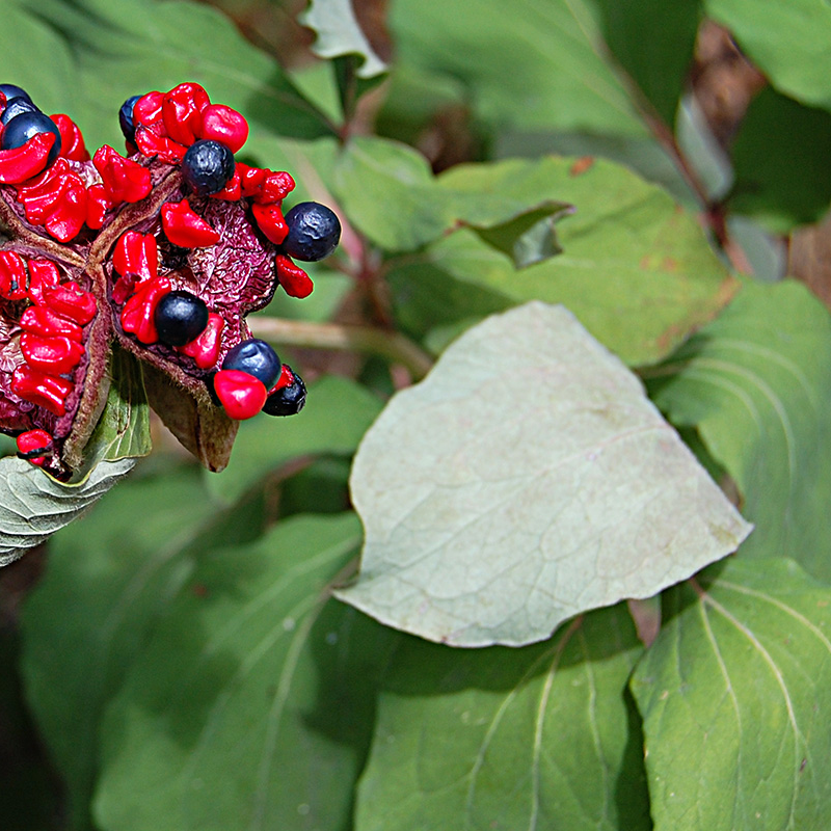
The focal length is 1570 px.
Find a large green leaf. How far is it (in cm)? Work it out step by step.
Location: (527, 488)
Opposite edges: (367, 524), (692, 454)
Span in the image = √((692 - 367)² + (524 - 454)²) = 332 px
Real span ≈ 4.7 cm
Distance = focal length · real span / span in the image = 1570 · 4.7 / 332 = 22.2 cm
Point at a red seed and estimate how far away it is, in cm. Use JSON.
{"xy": [144, 310], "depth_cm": 18.7}
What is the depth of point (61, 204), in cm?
19.6
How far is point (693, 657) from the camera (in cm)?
22.6
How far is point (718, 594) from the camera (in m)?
0.23
